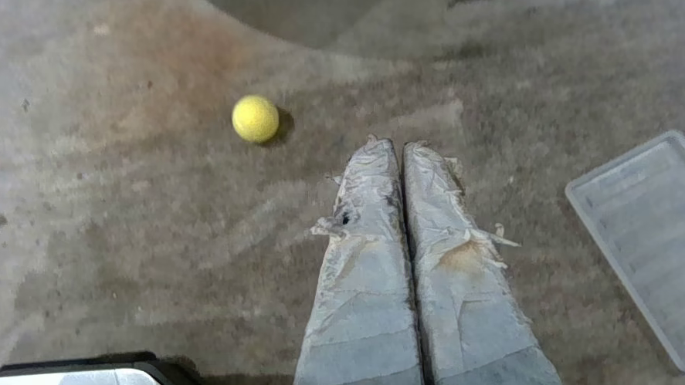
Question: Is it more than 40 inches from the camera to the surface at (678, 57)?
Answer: Nope.

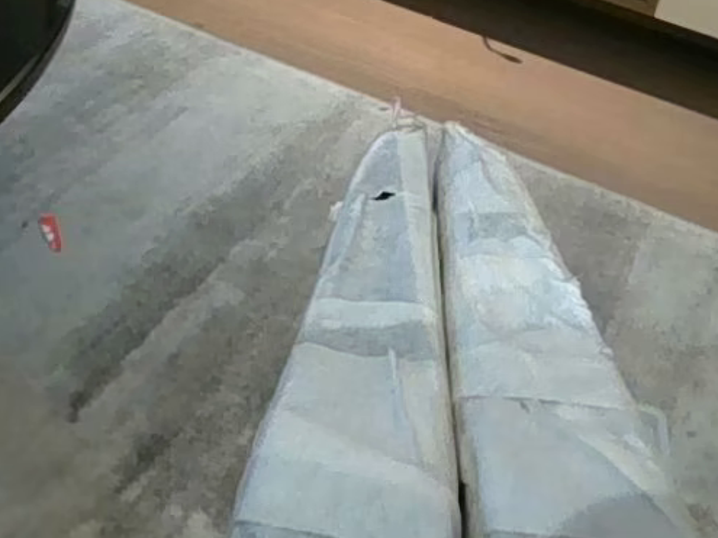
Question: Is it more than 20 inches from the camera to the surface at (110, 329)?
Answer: Yep.

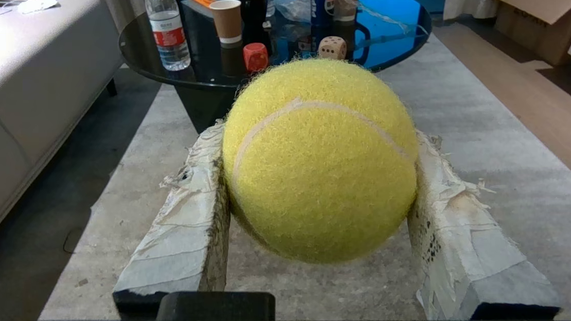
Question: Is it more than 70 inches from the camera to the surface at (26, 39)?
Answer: Nope.

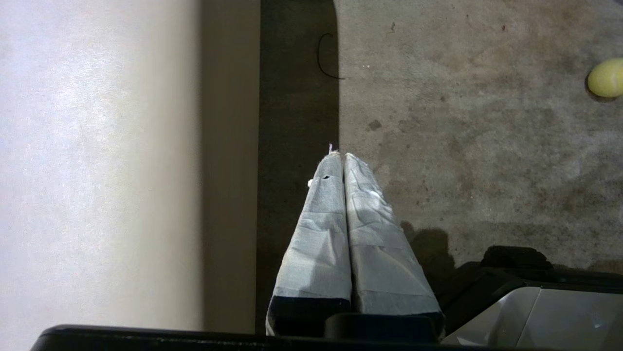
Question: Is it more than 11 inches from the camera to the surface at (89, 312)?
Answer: Nope.

